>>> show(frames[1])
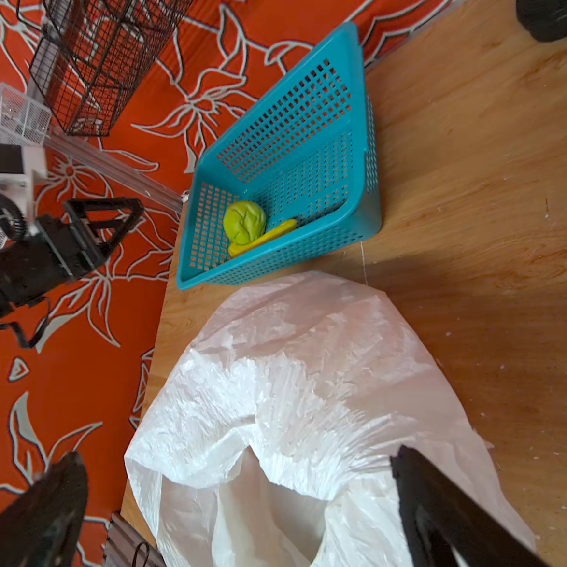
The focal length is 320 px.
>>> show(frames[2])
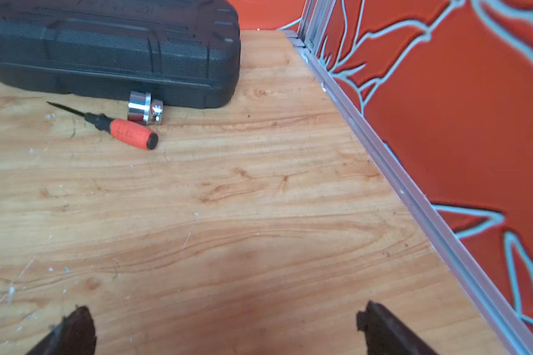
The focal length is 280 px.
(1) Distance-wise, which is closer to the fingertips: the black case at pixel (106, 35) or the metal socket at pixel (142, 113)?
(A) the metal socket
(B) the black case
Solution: A
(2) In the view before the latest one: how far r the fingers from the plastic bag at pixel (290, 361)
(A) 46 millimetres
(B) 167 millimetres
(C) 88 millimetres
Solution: B
